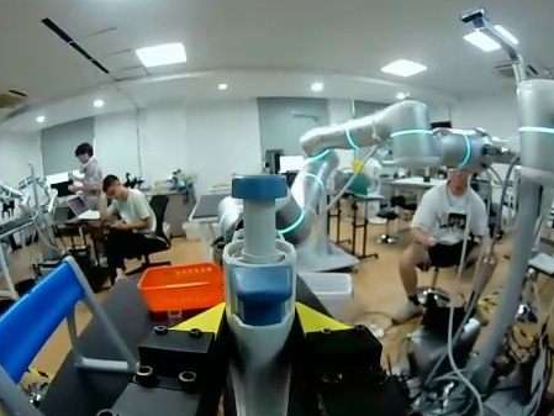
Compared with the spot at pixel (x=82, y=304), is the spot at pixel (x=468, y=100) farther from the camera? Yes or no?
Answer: Yes.
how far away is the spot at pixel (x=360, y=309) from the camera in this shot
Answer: Roughly 6.3 feet.
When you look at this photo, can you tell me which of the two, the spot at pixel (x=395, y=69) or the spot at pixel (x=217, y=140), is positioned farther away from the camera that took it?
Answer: The spot at pixel (x=217, y=140).
